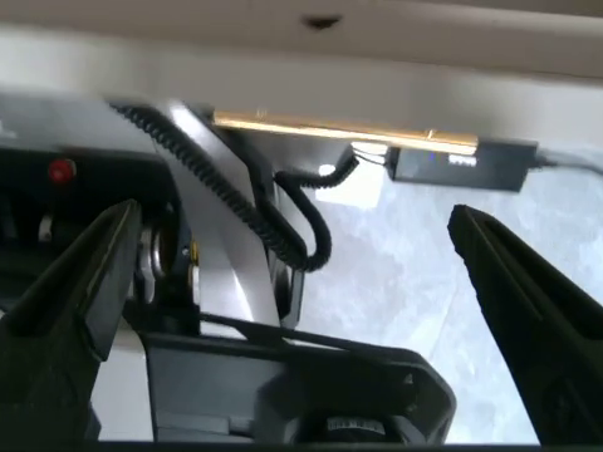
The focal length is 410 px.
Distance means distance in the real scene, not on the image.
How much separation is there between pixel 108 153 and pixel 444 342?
805 mm

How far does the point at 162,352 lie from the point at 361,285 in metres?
0.618

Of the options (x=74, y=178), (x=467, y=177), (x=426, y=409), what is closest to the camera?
(x=426, y=409)

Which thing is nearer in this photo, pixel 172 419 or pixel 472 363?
pixel 172 419

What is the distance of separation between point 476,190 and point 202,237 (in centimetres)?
49.1

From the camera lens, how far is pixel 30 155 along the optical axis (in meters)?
0.469

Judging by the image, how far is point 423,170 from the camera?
0.684 meters

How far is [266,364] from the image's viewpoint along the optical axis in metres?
0.297

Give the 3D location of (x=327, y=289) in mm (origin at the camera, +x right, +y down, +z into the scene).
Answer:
(52, 134, 876)

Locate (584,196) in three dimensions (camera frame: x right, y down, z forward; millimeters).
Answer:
(490, -51, 750)

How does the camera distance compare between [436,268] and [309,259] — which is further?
[436,268]

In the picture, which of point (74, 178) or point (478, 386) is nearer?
point (74, 178)

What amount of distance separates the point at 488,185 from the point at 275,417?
0.557 m

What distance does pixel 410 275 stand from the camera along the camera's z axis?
0.851 m

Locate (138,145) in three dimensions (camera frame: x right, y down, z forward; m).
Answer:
(-0.191, -0.095, 0.466)

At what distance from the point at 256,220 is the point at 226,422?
9.15 inches

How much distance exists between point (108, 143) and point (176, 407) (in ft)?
1.023

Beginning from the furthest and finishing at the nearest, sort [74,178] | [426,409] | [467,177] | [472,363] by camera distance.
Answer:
[472,363]
[467,177]
[74,178]
[426,409]

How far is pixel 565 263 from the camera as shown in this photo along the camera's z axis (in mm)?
821

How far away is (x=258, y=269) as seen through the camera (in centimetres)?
53.7

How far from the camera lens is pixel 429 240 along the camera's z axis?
806 millimetres

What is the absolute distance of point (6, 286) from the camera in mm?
332

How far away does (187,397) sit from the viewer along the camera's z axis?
1.012 ft
